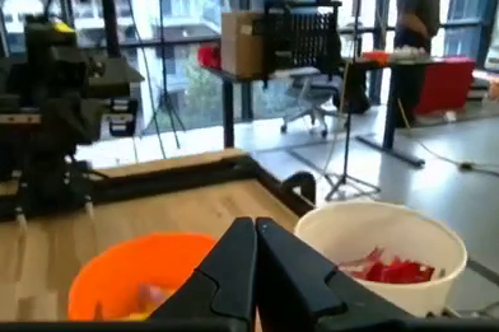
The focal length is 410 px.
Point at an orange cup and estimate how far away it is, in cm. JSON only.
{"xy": [155, 260], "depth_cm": 38.9}
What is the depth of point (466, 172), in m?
2.976
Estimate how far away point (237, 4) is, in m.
3.688
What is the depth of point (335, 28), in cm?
249.4
